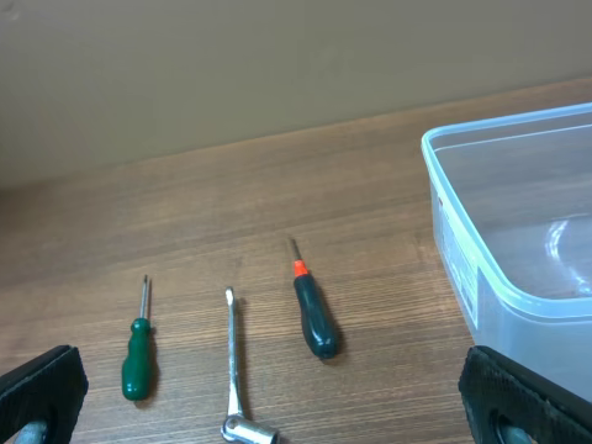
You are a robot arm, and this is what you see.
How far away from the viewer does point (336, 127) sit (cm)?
58.2
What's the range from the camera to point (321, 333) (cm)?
27.7
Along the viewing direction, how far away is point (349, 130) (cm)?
57.0
